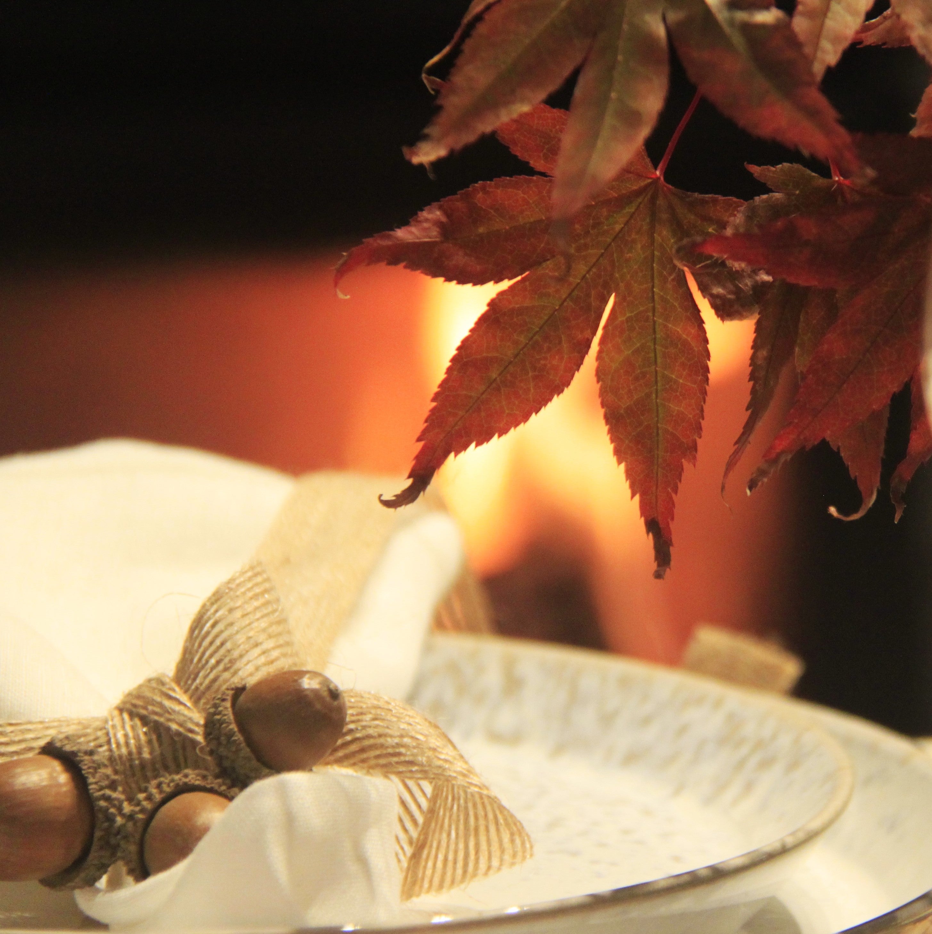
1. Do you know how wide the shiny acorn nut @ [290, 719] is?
Roughly 1.5 cm.
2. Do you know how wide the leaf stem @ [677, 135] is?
Roughly 0.1 cm.
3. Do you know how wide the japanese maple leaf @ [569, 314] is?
Roughly 6.8 cm.
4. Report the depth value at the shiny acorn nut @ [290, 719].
Roughly 22.1 cm.
